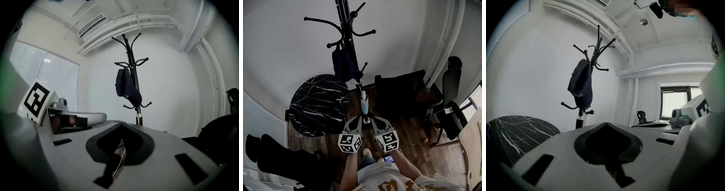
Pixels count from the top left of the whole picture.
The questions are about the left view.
The range from the camera to the rack near column 133, row 86 is 33.0 centimetres.
The range from the camera to the surface at column 84, row 51 is 138.8 centimetres.
The range from the camera to the surface at column 142, row 68 is 97.5 centimetres.
